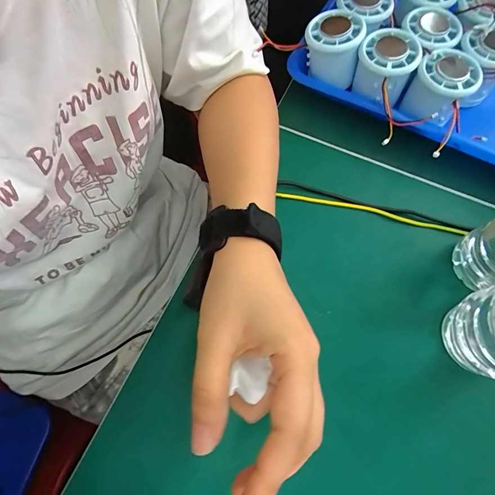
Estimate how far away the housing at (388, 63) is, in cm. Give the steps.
Edges: (400, 29), (370, 99)
Actual span ≈ 7.6 cm
Span in the image = sqrt((400 - 370)^2 + (99 - 29)^2) = 76 px
Focal length ≈ 330 px
Distance from the camera = focal length * actual span / span in the image = 330 * 7.6 / 76 = 33.0 cm
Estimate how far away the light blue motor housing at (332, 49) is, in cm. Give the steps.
Edges: (338, 9), (338, 88)
Actual span ≈ 8.1 cm
Span in the image = 88 - 9 = 79 px
Distance from the camera = focal length * actual span / span in the image = 330 * 8.1 / 79 = 33.8 cm
